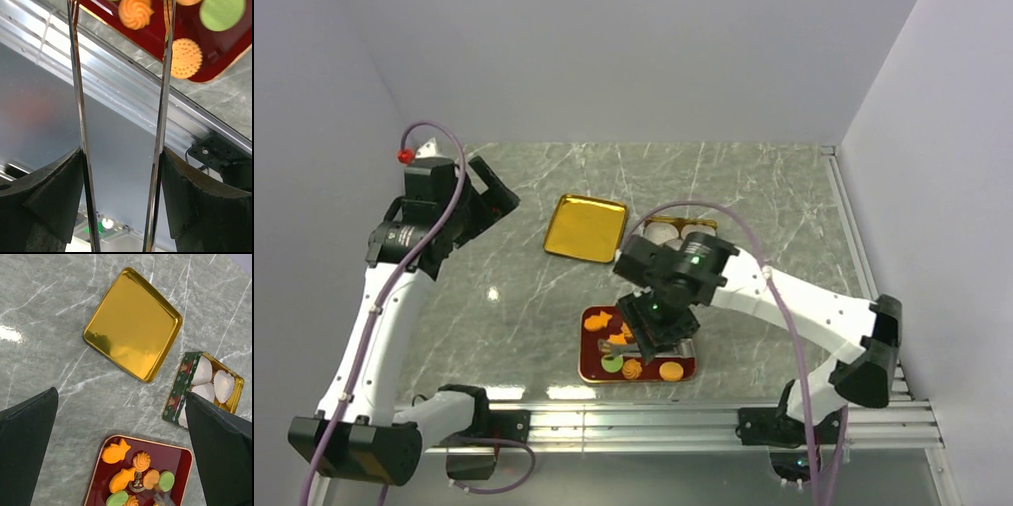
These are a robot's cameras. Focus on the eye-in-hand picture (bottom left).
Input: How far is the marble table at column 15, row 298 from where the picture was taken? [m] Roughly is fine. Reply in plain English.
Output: In this image, the depth of the marble table at column 15, row 298 is roughly 0.35 m.
